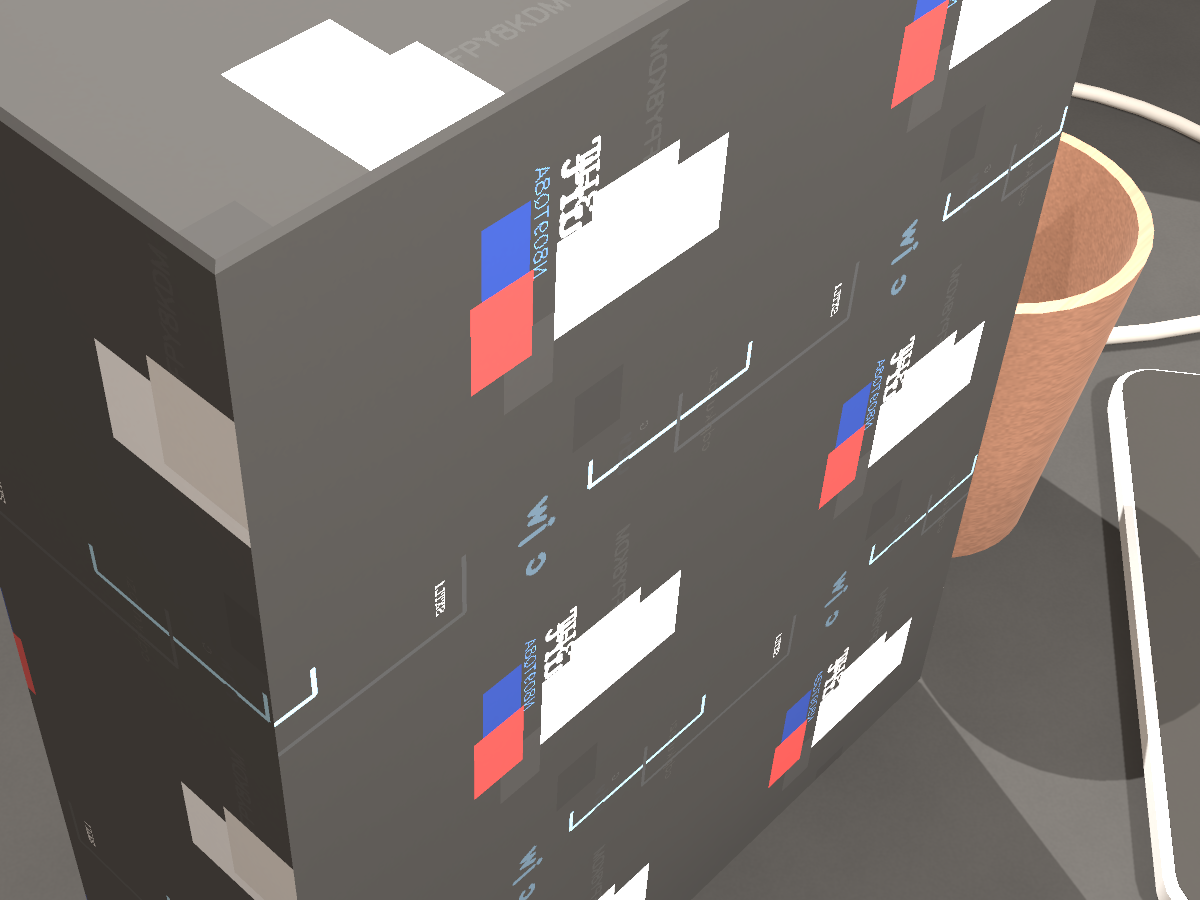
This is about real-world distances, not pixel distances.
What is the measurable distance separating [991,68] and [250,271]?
13.6 centimetres

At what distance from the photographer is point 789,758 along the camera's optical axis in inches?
14.32

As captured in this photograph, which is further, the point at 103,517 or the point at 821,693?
the point at 821,693

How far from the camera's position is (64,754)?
0.924 ft

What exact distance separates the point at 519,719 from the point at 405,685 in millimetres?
33

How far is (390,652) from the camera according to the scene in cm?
22.7

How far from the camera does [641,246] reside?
0.222 metres

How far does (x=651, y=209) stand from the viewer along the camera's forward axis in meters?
0.220

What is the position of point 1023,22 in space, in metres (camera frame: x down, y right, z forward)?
(-0.060, 0.060, 0.271)

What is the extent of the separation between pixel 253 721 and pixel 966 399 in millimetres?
159

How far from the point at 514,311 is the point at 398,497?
0.024 metres

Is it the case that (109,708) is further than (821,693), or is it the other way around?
(821,693)

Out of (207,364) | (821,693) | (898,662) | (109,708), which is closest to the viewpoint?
(207,364)

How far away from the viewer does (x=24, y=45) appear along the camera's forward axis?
0.191m

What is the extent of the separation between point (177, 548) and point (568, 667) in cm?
7.5

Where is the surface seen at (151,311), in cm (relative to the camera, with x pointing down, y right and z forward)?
(-1.3, -4.3, 18.2)

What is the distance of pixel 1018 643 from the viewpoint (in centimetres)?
41.2

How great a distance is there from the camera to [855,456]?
308mm

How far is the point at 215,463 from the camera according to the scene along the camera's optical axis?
0.623 feet

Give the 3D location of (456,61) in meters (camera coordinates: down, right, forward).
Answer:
(-0.039, -0.014, 0.192)

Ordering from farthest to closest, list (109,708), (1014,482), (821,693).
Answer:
1. (1014,482)
2. (821,693)
3. (109,708)

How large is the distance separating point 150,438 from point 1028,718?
248mm
